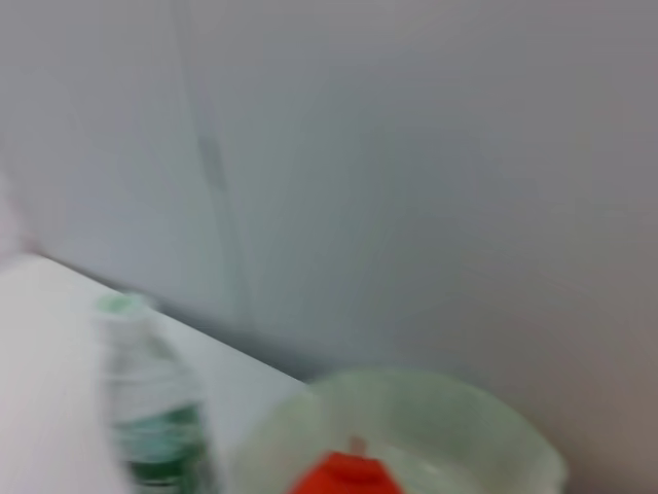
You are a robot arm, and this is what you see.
Check: point (353, 185) nearer than 13 inches to camera?
[a] Yes
[b] No
-> [b]
Can you tell me whether point (614, 19) or the bottle near (153, 432) is closer to the camera?
[a] the bottle near (153, 432)
[b] point (614, 19)
-> [b]
how far apart the bottle near (153, 432) and point (353, 185)
[a] 4.5 inches
[b] 8.9 inches
-> [b]
If I'm looking through this camera, how far away is the plate near (464, 413)?
[a] 18.7 inches
[b] 8.8 inches
-> [a]
I'm trying to tell which is farther from the camera, point (629, 415) or point (4, 198).
[a] point (629, 415)
[b] point (4, 198)
-> [b]
Find the distance between point (240, 320) and the camera.
[a] 26.0 inches
[b] 13.6 inches
-> [a]
